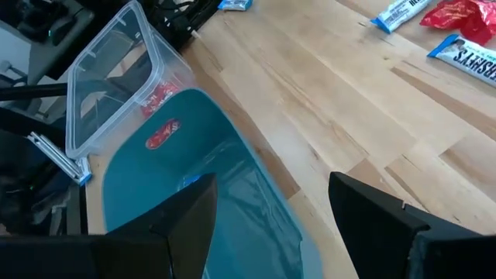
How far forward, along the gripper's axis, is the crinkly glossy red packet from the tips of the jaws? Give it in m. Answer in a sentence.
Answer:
The axial distance from the jaws to the crinkly glossy red packet is 0.211 m.
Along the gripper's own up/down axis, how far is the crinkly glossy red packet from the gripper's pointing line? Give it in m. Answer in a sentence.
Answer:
To line the gripper up with the crinkly glossy red packet in its own frame, it must move 0.087 m up.
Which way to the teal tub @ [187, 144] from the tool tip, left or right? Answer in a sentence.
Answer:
Relative to my fingers, the teal tub is on my left.
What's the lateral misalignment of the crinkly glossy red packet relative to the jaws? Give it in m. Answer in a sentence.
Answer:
The TCP must translate sideways to align with the crinkly glossy red packet, by 0.226 m to the right.
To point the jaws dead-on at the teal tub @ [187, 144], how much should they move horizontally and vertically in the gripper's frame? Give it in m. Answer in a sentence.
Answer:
Aligning the claw with the teal tub @ [187, 144] in the gripper's own frame takes 0.109 m to the left and 0.083 m down.
